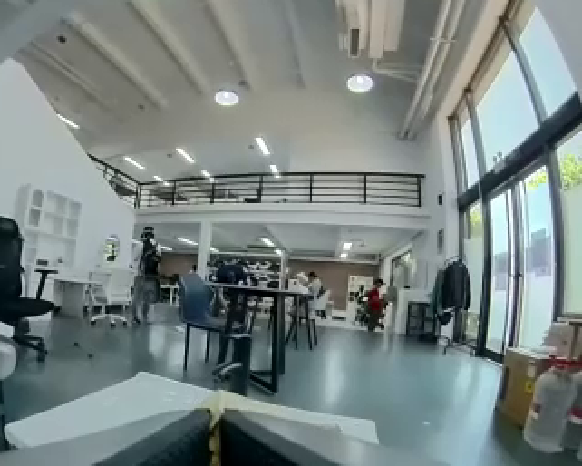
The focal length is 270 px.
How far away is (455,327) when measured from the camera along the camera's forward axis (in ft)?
15.018

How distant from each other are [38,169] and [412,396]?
17.143 ft

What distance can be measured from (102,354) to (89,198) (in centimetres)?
333.6

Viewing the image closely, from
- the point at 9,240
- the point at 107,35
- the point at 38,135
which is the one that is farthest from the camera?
the point at 107,35

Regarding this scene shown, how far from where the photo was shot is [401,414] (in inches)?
64.19

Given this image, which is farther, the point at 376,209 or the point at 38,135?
the point at 376,209

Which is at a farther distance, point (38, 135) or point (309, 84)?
point (309, 84)

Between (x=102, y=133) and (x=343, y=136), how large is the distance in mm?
7445

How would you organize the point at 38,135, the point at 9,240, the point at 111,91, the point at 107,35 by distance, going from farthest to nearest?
1. the point at 111,91
2. the point at 107,35
3. the point at 38,135
4. the point at 9,240

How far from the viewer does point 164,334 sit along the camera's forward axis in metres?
3.050

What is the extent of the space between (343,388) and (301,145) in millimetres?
6223

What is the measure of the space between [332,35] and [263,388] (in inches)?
246.00

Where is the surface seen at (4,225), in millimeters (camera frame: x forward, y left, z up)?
(1530, 2365, 174)

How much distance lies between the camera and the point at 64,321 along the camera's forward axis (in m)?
2.688

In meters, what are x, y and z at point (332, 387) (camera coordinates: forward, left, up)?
(2.038, -0.387, -1.228)

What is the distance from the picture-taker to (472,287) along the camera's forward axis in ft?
13.956

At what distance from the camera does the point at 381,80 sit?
19.528ft

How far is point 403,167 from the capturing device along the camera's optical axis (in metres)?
6.519

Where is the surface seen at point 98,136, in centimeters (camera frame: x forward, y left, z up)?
(756.9, 614.0, 348.6)

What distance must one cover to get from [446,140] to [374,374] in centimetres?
473.8

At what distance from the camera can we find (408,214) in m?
6.053

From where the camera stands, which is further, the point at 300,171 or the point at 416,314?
the point at 300,171

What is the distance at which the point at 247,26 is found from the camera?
5246mm
